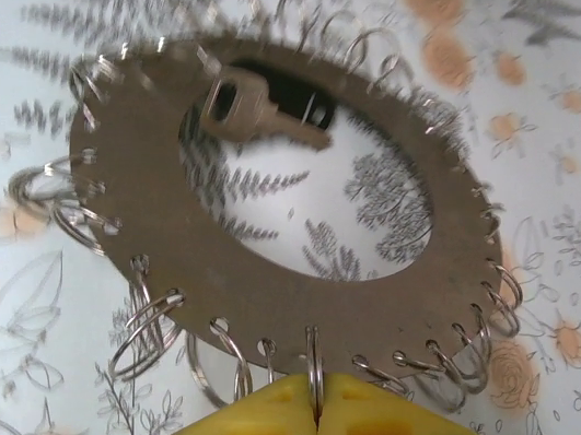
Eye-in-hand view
1. What is the distance between the key seen at 246,109 and the spot at 22,51, measured point to point?
0.078 metres
2. Tell me which of the spot at 375,28 and the key seen at 246,109 is more distant from the lens.
the spot at 375,28
3. The spot at 176,237 further away than the spot at 22,51? (yes/no)
no
4. How far off is the spot at 27,232 from whoever took this picture?
0.133 metres
